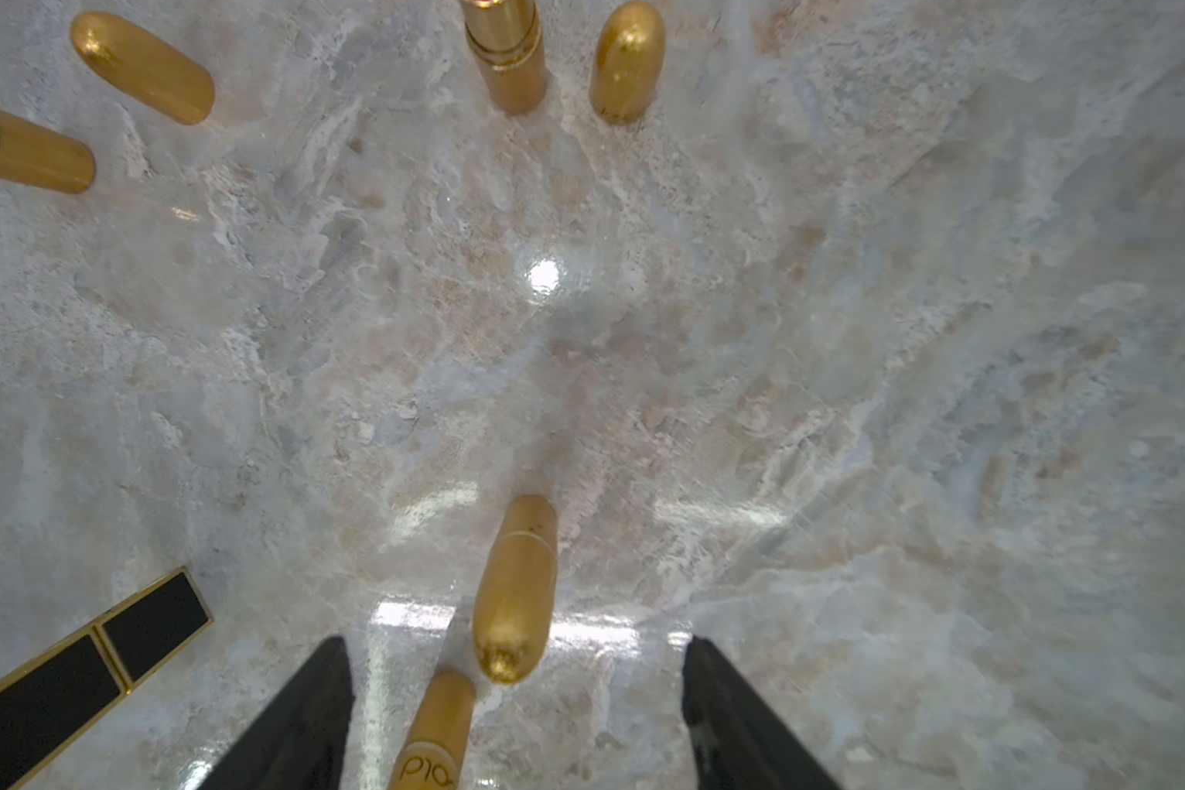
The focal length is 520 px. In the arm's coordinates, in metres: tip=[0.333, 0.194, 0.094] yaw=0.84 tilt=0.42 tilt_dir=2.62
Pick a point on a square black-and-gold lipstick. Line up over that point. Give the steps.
Square black-and-gold lipstick: pixel (46, 690)
Where the gripper would land: (533, 623)
Error right in the picture ≈ -0.131 m
Error up in the picture ≈ -0.033 m
Picture right, in the arm's axes = (cos(yaw), sin(yaw)) = (cos(0.84), sin(0.84)) = (0.667, 0.745)
Picture up, in the arm's axes = (-sin(yaw), cos(yaw)) = (-0.745, 0.667)
Move = error right · picture right + error up · picture up = -0.131 · (0.667, 0.745) + (-0.033) · (-0.745, 0.667) = (-0.063, -0.120) m
New position = tip + move = (0.333, 0.194) + (-0.063, -0.120) = (0.270, 0.074) m
Length of the move = √((-0.063)² + (-0.120)²) = 0.136 m
Already lined up (within 0.02 m)? 0.136 ≥ 0.02, so no
